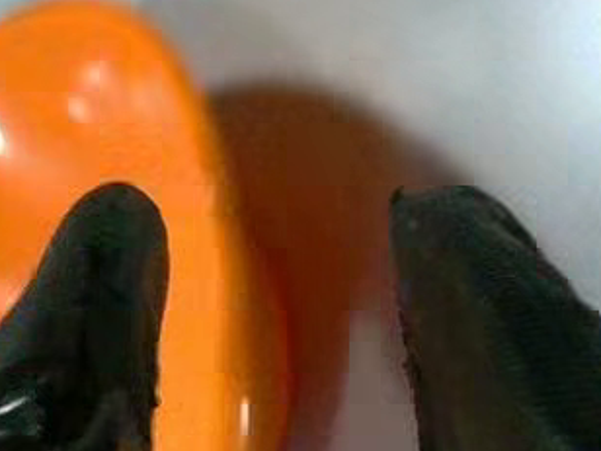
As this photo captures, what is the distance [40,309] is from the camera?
7.2 centimetres

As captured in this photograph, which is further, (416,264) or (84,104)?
(84,104)

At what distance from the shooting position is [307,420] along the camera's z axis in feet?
0.594

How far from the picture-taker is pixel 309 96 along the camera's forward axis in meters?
0.199

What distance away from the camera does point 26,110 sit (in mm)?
249

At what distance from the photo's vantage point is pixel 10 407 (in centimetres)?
6.3

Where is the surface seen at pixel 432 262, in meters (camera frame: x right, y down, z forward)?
(0.014, 0.004, 0.088)

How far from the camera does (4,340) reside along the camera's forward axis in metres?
0.069

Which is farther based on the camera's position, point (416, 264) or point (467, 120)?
point (467, 120)

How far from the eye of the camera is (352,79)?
18.8cm

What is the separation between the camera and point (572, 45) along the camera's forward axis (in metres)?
0.146

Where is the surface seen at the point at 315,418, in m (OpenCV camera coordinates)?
(0.003, 0.042, 0.180)

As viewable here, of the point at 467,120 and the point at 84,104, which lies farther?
the point at 84,104

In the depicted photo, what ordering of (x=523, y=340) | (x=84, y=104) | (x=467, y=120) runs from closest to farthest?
(x=523, y=340)
(x=467, y=120)
(x=84, y=104)

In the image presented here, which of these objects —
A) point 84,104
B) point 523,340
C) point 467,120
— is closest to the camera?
point 523,340

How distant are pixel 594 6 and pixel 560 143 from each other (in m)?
0.025

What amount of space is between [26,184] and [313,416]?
137 mm

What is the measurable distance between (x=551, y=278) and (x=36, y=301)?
0.161ft

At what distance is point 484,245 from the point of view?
8.6 centimetres

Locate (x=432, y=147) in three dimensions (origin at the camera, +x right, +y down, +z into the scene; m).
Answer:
(0.028, -0.017, 0.171)

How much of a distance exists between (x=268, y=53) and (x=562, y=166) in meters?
0.092

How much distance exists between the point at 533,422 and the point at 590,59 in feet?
0.311
